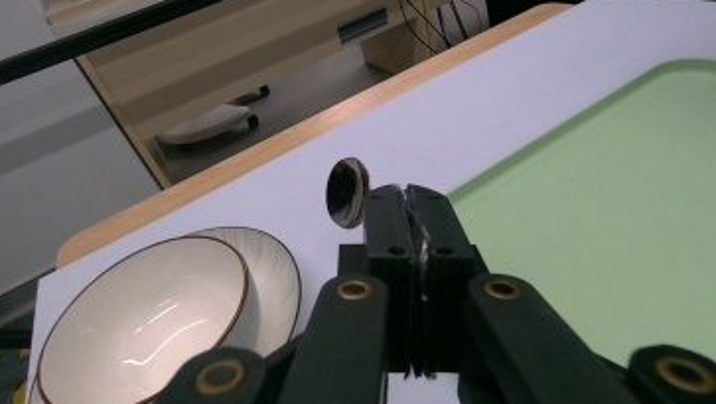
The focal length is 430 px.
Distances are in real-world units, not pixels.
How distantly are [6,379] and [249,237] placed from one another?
4.080 ft

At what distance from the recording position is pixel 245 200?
423 mm

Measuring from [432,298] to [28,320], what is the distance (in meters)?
1.621

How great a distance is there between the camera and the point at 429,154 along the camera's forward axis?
40.8cm

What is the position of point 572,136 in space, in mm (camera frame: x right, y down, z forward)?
(188, -57, 373)

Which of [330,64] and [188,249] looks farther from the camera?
[330,64]

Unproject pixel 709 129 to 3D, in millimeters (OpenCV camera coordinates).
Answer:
(280, -58, 338)

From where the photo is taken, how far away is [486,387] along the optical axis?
7.1 cm

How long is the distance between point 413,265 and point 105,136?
55.54 inches

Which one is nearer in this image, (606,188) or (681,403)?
(681,403)

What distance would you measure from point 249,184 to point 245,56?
1115 mm

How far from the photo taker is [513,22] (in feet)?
2.174

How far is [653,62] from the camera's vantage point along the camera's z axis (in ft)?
1.437

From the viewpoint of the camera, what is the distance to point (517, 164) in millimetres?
361

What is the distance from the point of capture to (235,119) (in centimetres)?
183.4

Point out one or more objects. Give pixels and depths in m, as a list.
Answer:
- glossy round bowl (144,324): 0.269 m

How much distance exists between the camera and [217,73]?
1406 millimetres

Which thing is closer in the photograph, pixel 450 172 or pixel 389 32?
pixel 450 172
